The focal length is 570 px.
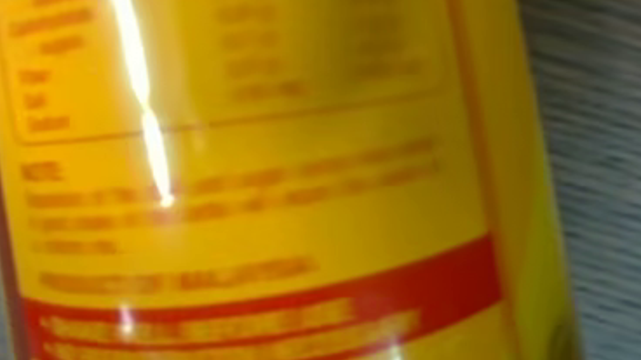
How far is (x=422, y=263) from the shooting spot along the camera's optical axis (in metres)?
0.051

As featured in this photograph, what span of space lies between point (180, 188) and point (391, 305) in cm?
2.1

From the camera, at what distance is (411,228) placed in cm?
5.1

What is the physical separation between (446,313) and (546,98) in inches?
1.87

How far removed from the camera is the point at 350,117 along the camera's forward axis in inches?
1.95

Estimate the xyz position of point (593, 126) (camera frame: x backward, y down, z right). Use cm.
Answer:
(-8.7, -0.8, 4.2)

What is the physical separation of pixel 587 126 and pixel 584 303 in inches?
1.23

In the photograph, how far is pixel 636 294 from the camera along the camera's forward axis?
0.096m

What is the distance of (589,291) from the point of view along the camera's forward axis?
9.6cm

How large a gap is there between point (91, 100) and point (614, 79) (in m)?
0.074

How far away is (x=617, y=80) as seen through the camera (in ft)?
0.278

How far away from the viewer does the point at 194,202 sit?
0.049 m

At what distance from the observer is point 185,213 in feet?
0.161

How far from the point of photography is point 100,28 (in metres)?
0.049

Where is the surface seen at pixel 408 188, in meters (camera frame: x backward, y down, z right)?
(-0.051, 0.001, 0.008)

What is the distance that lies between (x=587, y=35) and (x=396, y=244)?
0.175 feet

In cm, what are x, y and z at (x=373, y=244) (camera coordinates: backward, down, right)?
(-5.0, 0.6, 0.5)
